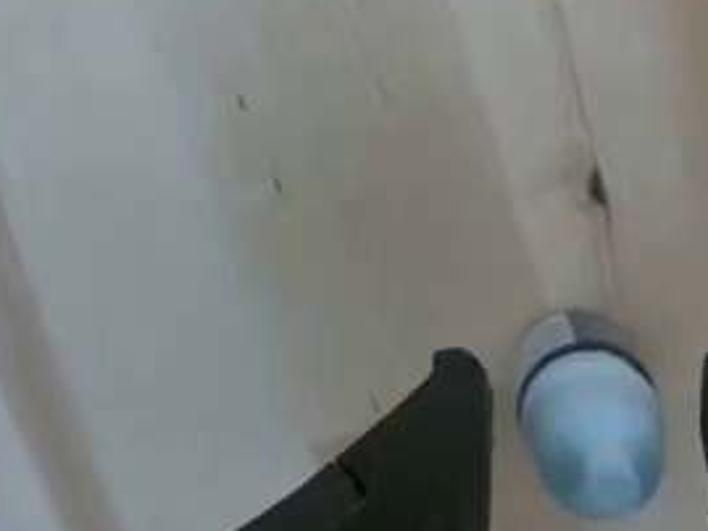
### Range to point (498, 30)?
About 12.5 cm.

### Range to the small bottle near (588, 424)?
About 10.3 cm.

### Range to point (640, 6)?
About 12.1 cm.

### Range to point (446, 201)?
About 13.1 cm.

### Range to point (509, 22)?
About 12.5 cm.

